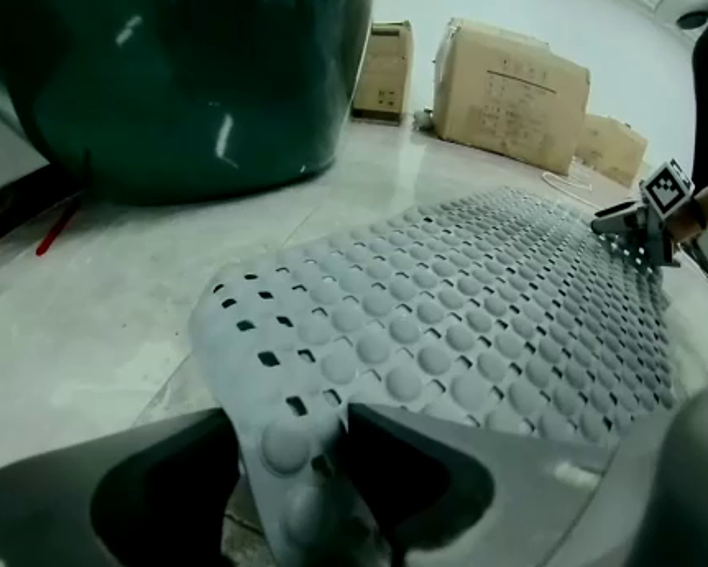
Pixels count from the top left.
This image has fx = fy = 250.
Can you see whether pixel [437, 161] or pixel [275, 79] is farther from the camera? pixel [437, 161]
Give me the range from the camera to pixel [380, 229]. Answer in cm. Digits only. 26.6
Pixel [281, 288] and pixel [363, 163]: which one is nearer to the camera? pixel [281, 288]
Pixel [230, 234]: less than 30cm from camera? Reply YES or NO. YES
Checking: how far is pixel [321, 59] from pixel [363, 163]? Answer in cm. Digits only. 26.2
Distance, pixel [437, 161] to pixel [275, 79]? Answer in cm. Digits only. 47.6
camera to pixel [321, 59] distance pls
Answer in cm. Digits only. 23.0
